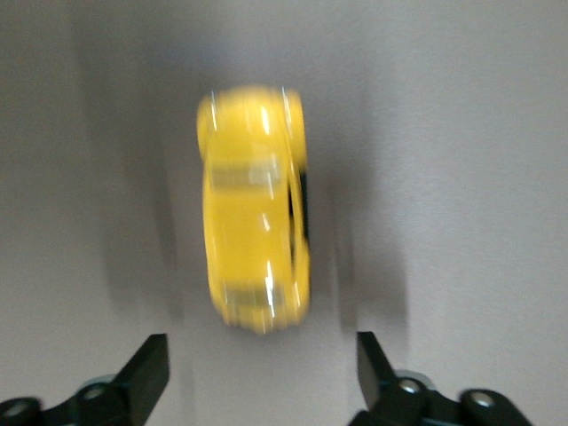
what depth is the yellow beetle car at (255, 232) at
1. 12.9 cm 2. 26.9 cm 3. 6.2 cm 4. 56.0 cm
1. 12.9 cm

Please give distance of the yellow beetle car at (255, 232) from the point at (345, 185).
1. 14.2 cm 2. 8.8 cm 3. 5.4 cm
3. 5.4 cm

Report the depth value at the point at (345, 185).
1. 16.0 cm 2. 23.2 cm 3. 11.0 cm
1. 16.0 cm

